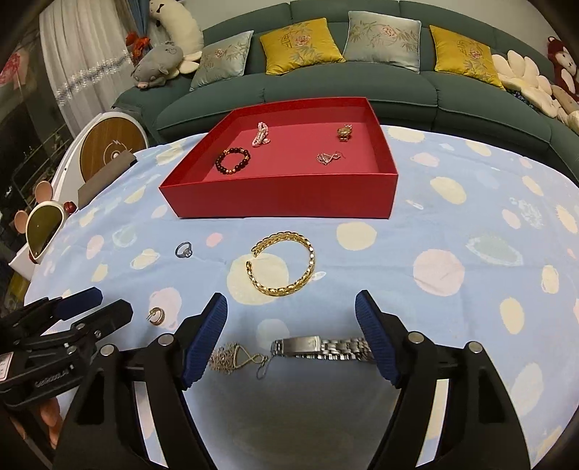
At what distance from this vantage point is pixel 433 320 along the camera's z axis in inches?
4.91

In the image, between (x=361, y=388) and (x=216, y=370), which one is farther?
(x=216, y=370)

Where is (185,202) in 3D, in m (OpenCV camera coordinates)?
(-0.113, -0.035, 0.222)

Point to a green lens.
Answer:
(43, 224)

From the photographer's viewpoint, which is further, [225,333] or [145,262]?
[145,262]

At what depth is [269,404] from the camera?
112mm

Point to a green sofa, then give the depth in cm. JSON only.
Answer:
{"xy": [362, 83], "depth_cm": 66.5}

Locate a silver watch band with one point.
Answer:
(322, 348)

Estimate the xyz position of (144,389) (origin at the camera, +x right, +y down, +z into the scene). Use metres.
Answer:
(-0.119, 0.127, 0.120)

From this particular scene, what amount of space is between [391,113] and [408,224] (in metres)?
0.727

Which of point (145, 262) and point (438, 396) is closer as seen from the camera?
point (438, 396)

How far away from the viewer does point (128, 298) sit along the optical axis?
0.602ft

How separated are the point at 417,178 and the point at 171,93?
1.466 meters

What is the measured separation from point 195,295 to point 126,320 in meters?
0.067

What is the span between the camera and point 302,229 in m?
0.203

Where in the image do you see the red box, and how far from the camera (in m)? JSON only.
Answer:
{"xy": [282, 199], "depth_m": 0.197}

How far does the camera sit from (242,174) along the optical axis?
0.284m

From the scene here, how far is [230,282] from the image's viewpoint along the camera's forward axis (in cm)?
17.9

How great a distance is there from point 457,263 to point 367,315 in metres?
0.118

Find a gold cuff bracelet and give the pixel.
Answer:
(309, 260)

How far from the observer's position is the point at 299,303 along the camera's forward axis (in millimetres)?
157

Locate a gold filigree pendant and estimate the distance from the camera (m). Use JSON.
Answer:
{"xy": [230, 358], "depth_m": 0.136}

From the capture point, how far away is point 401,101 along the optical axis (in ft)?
2.081
